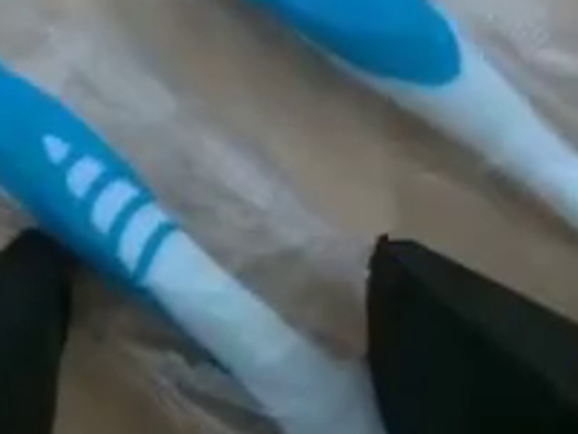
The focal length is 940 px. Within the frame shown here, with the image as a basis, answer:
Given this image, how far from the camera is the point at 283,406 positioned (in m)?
0.089

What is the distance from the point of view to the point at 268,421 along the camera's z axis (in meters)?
0.089

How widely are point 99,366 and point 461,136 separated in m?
0.040

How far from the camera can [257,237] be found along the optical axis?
9.0cm

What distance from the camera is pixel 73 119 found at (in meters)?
0.081

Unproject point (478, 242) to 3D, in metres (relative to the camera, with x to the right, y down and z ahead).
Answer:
(0.017, 0.002, 0.094)

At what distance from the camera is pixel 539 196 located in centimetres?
9.3

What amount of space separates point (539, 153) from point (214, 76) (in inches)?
1.21

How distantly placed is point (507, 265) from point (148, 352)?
35 millimetres

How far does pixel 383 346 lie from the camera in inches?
3.40

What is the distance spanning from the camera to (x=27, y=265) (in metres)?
0.074

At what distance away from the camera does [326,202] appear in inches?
3.57

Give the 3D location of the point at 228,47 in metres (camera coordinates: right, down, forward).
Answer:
(-0.006, -0.016, 0.088)

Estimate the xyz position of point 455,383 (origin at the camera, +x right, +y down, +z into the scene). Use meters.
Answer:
(0.012, 0.012, 0.076)

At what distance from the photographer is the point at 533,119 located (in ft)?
0.298
